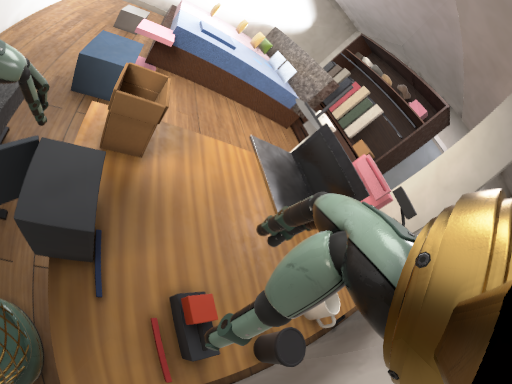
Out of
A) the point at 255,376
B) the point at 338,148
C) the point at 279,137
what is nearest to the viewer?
the point at 338,148

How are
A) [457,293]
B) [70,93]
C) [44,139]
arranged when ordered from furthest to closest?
[70,93], [44,139], [457,293]

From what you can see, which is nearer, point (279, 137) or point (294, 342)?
point (294, 342)

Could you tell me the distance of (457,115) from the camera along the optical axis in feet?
9.18

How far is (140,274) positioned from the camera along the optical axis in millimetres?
358

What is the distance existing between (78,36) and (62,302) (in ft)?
9.77

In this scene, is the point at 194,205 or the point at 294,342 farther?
the point at 194,205

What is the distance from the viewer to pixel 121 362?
235 millimetres

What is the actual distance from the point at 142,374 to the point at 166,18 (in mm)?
3971

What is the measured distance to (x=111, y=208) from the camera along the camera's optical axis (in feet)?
1.26

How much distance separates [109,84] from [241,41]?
2948mm

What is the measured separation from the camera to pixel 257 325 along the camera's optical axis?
0.08m

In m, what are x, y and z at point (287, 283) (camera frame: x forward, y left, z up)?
(0.076, -0.012, -0.034)

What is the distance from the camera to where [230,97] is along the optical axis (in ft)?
9.52

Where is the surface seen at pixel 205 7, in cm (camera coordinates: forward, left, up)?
(360.1, 116.2, 424.4)

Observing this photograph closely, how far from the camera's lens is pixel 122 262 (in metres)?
0.35

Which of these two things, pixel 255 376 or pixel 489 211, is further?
pixel 255 376

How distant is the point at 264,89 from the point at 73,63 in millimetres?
2511

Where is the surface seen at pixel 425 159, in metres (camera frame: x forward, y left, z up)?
(3.321, -3.348, 0.642)

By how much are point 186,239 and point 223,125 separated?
2119 millimetres

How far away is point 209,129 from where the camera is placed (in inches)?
85.26

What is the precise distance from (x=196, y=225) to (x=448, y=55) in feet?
12.55

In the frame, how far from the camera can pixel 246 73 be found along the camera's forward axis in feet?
8.59
